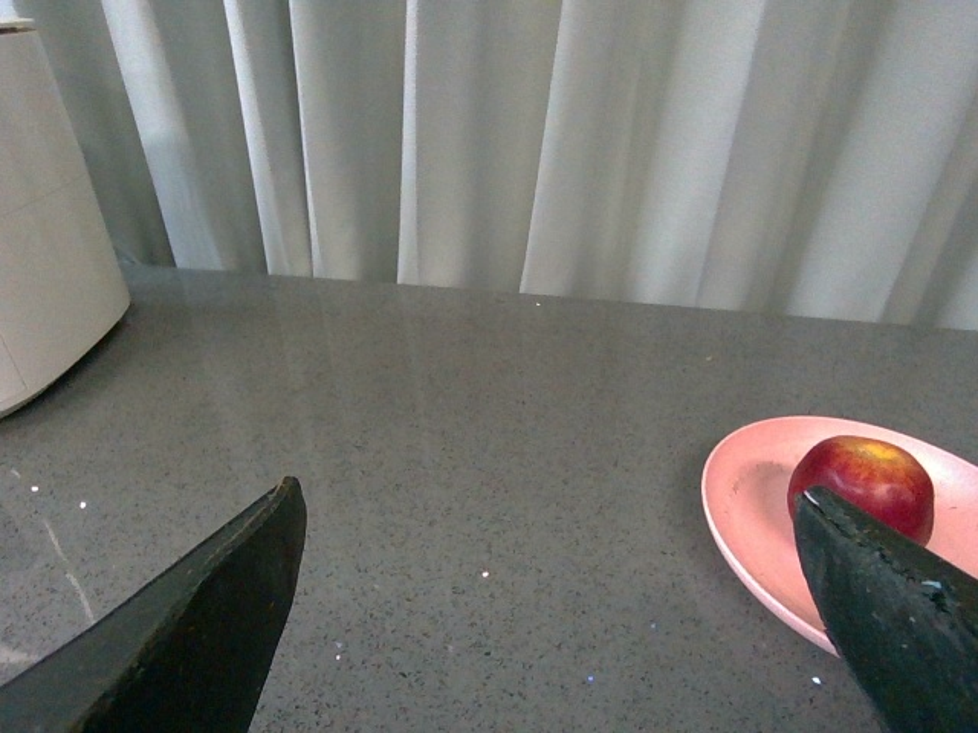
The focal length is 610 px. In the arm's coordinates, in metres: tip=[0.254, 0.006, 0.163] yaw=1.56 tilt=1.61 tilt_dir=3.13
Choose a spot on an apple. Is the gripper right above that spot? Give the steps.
Apple: pixel (871, 472)
Where the gripper would land: below the image
Error right in the image ≈ 0.228 m
Error up in the image ≈ 0.213 m
Image right, in the arm's axes = (cos(yaw), sin(yaw)) = (cos(1.56), sin(1.56)) = (0.011, 1.000)
Image up, in the arm's axes = (-sin(yaw), cos(yaw)) = (-1.000, 0.011)
Move = error right · image right + error up · image up = 0.228 · (0.011, 1.000) + 0.213 · (-1.000, 0.011) = (-0.210, 0.230) m
Target = tip + move = (0.254, 0.006) + (-0.210, 0.230) = (0.044, 0.236) m
Distance to move = √((-0.210)² + 0.230²) = 0.311 m
Lined up (within 0.02 m)? 0.311 ≥ 0.02, so no
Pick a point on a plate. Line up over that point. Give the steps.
Plate: pixel (749, 466)
Where the gripper would land: below the image
Error right in the image ≈ 0.198 m
Error up in the image ≈ 0.297 m
Image right, in the arm's axes = (cos(yaw), sin(yaw)) = (cos(1.56), sin(1.56)) = (0.011, 1.000)
Image up, in the arm's axes = (-sin(yaw), cos(yaw)) = (-1.000, 0.011)
Move = error right · image right + error up · image up = 0.198 · (0.011, 1.000) + 0.297 · (-1.000, 0.011) = (-0.295, 0.201) m
Target = tip + move = (0.254, 0.006) + (-0.295, 0.201) = (-0.041, 0.207) m
Distance to move = √((-0.295)² + 0.201²) = 0.357 m
Lined up to begin with (within 0.02 m)? 0.357 ≥ 0.02, so no
